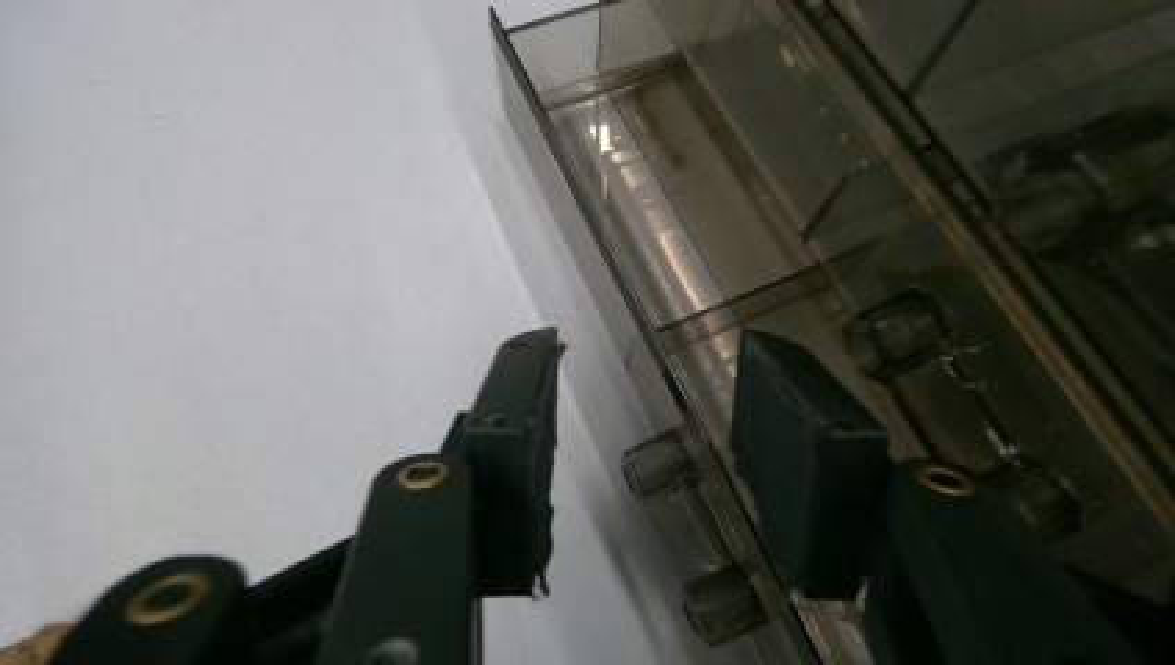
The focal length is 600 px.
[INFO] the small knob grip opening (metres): 0.011
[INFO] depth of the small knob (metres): 0.105
